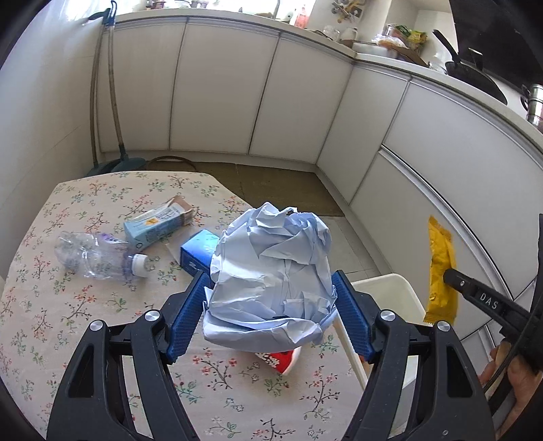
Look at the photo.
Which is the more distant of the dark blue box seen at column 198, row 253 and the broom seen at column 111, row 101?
the broom
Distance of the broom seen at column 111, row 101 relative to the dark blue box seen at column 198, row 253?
0.698 meters
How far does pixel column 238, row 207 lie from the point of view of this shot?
0.447 meters
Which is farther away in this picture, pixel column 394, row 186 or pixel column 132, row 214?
pixel column 394, row 186
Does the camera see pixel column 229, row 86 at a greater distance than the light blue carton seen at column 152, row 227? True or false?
true
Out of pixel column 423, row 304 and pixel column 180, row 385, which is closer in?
pixel column 180, row 385
